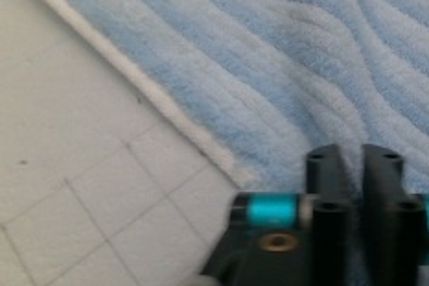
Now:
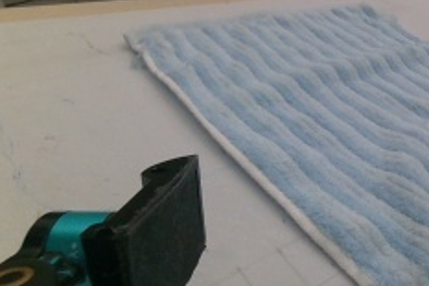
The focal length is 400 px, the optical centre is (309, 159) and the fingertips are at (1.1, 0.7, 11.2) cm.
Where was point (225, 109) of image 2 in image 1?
out of view
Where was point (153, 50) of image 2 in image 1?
out of view
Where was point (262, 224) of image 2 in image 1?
[105, 113]
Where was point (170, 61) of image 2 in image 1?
out of view
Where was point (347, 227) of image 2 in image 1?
[222, 105]
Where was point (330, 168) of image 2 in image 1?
[213, 14]
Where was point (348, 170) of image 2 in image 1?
[240, 12]
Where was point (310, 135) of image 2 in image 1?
out of view
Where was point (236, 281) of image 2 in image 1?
[61, 198]
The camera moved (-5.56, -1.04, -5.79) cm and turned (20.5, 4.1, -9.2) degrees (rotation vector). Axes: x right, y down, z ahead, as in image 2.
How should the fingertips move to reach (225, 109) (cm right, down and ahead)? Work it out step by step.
Match in image 1: out of view, so can't triangulate
Estimated depth ≈ 24.9 cm
Right of the camera = (x − centre x) × depth ÷ focal length = (225 − 309) × 24.9 ÷ 400 = -5.2 cm
Down from the camera = (y − centre y) × depth ÷ focal length = (109 − 159) × 24.9 ÷ 400 = -3.1 cm
Offset = (right, down, depth) − fingertips = (-5.2, -3.1, 24.9) − (1.1, 0.7, 11.2) = (-6.3, -3.8, 13.7) cm
Is that point where the fingertips would close? no
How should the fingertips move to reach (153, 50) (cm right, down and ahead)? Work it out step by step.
Match in image 1: out of view, so can't triangulate
Estimated depth ≈ 28.9 cm
Right of the camera = (x − centre x) × depth ÷ focal length = (153 − 309) × 28.9 ÷ 400 = -11.3 cm
Down from the camera = (y − centre y) × depth ÷ focal length = (50 − 159) × 28.9 ÷ 400 = -7.9 cm
Offset = (right, down, depth) − fingertips = (-11.3, -7.9, 28.9) − (1.1, 0.7, 11.2) = (-12.4, -8.6, 17.7) cm
Is that point where the fingertips would close? no
